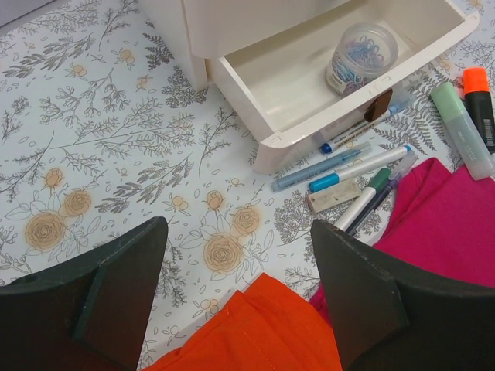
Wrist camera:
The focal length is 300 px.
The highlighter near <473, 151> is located 31.0 cm from the end effector's fingertips.
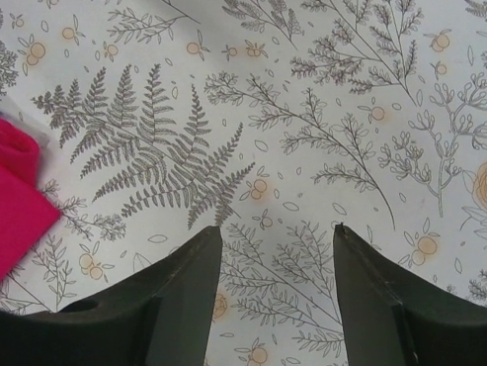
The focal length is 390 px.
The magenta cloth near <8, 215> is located 19.6 cm from the end effector's fingertips.
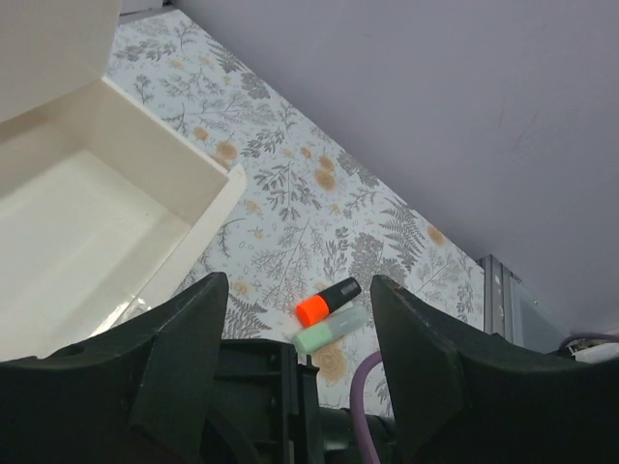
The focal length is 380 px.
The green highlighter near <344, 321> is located 29.4 cm from the end effector's fingertips.
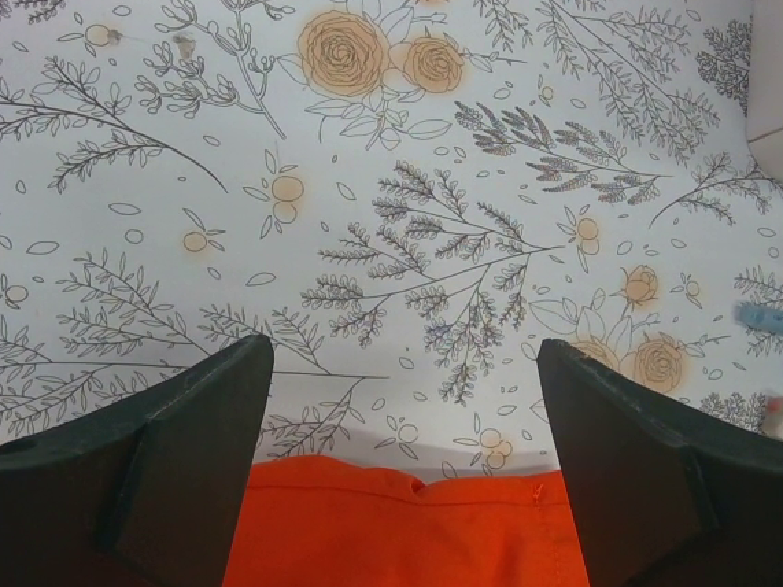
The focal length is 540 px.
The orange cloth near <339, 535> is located 7.8 cm from the end effector's fingertips.
